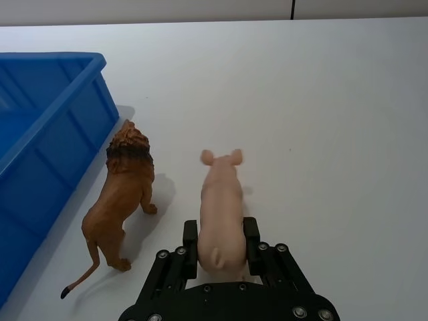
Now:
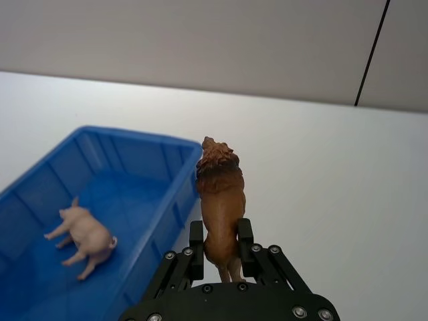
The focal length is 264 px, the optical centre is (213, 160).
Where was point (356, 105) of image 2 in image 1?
[292, 18]
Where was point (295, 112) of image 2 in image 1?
[228, 31]
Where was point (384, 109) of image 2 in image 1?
[321, 19]
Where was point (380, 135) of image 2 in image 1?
[315, 42]
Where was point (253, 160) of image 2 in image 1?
[180, 80]
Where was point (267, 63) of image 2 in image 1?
out of view
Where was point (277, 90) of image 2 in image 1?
[209, 11]
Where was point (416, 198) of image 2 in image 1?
[346, 94]
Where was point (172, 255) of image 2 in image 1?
on the gripper
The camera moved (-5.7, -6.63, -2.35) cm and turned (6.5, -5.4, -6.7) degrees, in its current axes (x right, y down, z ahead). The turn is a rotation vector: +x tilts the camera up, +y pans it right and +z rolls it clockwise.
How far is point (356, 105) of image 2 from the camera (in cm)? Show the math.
Same point in image 1: (292, 18)
Lens distortion: small
With the camera's turn undone = (292, 18) rotated by (-6.5, 5.4, 6.7) degrees = (329, 62)
Shift in y = 62 − 105 = -43 px
Pixels from centre = 62 − 160 = -98 px
Depth = (focal length × move down − pixels from centre × move ahead) / shift = (264 × (-6.63) − (-98) × (-2.35)) / (-43) = (-1750.32 − 230.3) / (-43) = -1980.62 / (-43) = 46.1 cm
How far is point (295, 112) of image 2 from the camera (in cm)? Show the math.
Same point in image 1: (228, 31)
Lens distortion: small
With the camera's turn undone = (228, 31) rotated by (-6.5, 5.4, 6.7) degrees = (265, 69)
Shift in y = 69 − 112 = -43 px
Pixels from centre = 69 − 160 = -91 px
Depth = (focal length × move down − pixels from centre × move ahead) / shift = (264 × (-6.63) − (-91) × (-2.35)) / (-43) = (-1750.32 − 213.85) / (-43) = -1964.17 / (-43) = 45.7 cm
